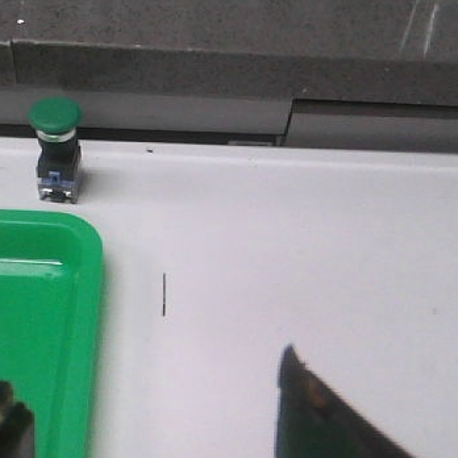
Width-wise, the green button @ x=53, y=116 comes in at 4 cm.
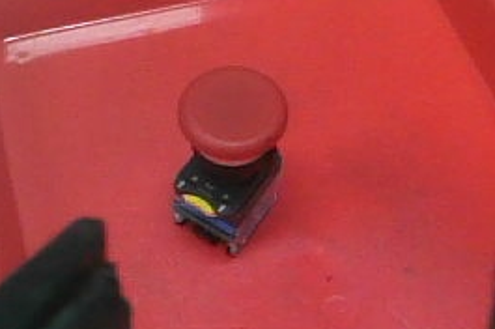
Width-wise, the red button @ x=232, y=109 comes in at 4 cm.
